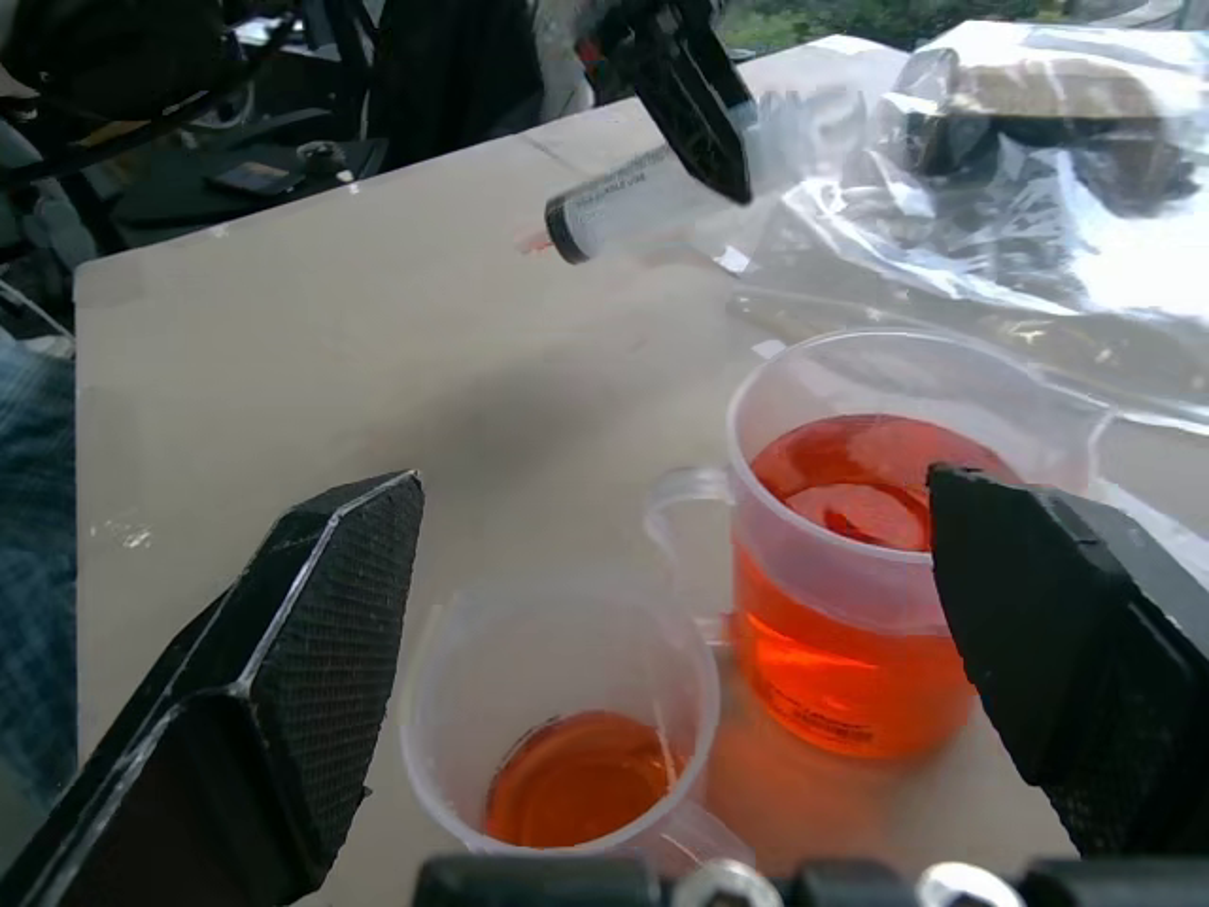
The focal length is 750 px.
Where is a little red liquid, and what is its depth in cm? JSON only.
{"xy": [586, 773], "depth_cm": 22.2}
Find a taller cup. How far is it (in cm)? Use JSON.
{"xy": [845, 650], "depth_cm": 19.5}
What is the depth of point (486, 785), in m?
0.209
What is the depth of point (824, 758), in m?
0.230
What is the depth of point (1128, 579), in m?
0.066
